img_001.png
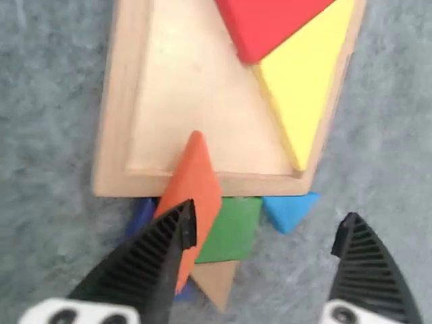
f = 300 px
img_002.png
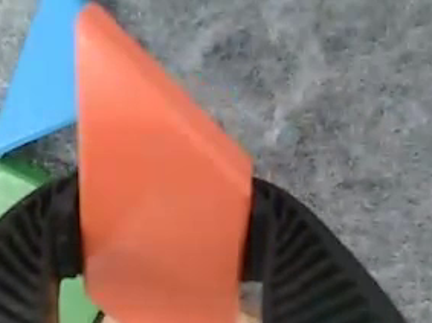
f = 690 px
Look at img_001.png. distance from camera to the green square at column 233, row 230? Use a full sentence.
The green square at column 233, row 230 appears at a camera distance of 16.9cm.

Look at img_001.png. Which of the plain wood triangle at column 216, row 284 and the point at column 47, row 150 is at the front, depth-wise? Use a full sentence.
Of the two, the plain wood triangle at column 216, row 284 and the point at column 47, row 150, the one nearest the camera is the point at column 47, row 150.

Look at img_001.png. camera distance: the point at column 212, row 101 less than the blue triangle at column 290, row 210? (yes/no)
yes

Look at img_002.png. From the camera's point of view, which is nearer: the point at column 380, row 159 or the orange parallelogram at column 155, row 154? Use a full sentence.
Between the point at column 380, row 159 and the orange parallelogram at column 155, row 154, the one more in the foreground is the orange parallelogram at column 155, row 154.

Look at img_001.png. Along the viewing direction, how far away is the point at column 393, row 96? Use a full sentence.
The point at column 393, row 96 lies at roughly 20.5cm from the camera.

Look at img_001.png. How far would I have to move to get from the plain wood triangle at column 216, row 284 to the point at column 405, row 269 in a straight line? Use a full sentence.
Measured point to point, the plain wood triangle at column 216, row 284 and the point at column 405, row 269 are 22.7cm apart.

